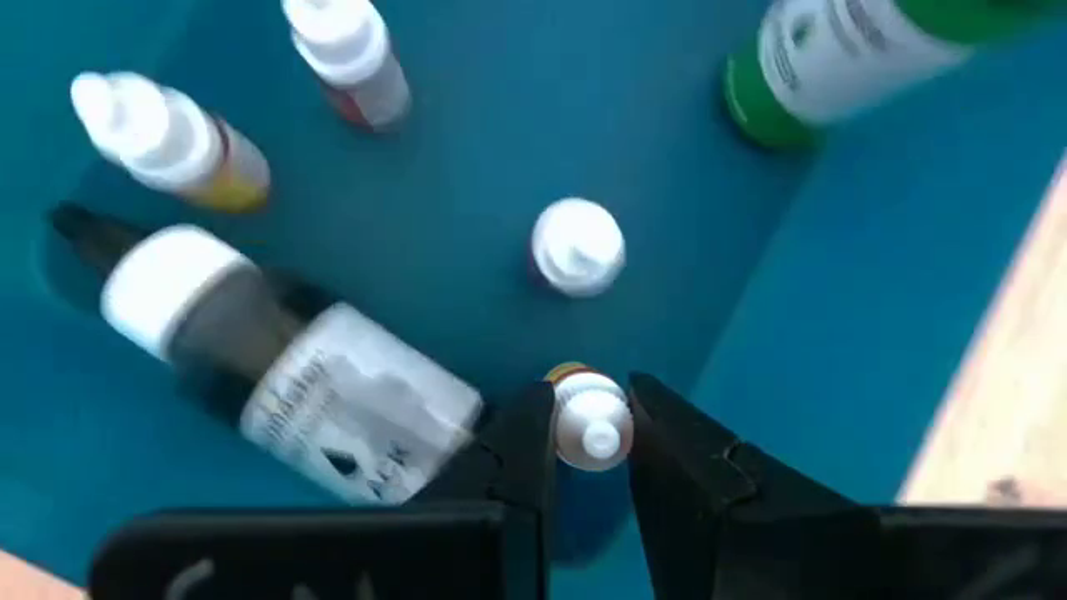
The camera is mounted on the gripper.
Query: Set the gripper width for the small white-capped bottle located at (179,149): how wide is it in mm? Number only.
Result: 18
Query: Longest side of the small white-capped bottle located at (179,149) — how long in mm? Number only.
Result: 45
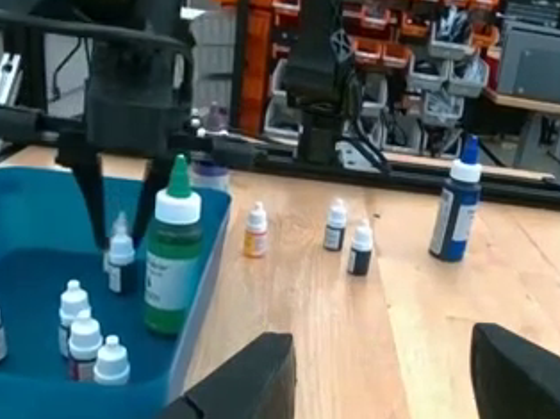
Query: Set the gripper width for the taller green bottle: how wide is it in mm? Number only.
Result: 31
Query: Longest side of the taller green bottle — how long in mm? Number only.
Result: 114
